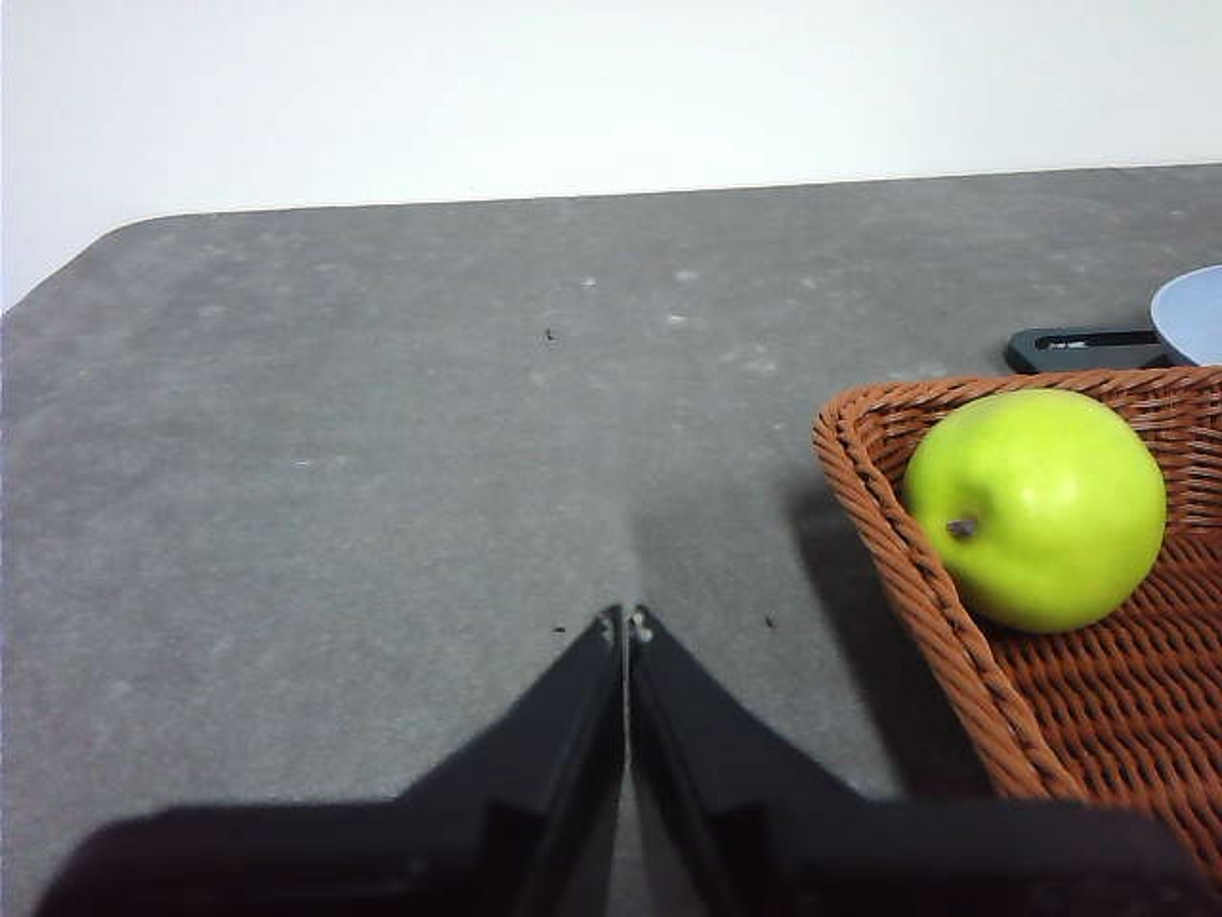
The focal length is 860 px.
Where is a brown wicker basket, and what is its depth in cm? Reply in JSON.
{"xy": [1100, 715], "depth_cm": 25.0}
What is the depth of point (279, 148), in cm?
68.9
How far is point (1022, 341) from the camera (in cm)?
47.4
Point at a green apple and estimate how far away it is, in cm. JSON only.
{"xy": [1033, 488], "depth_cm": 23.7}
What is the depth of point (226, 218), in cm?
69.9
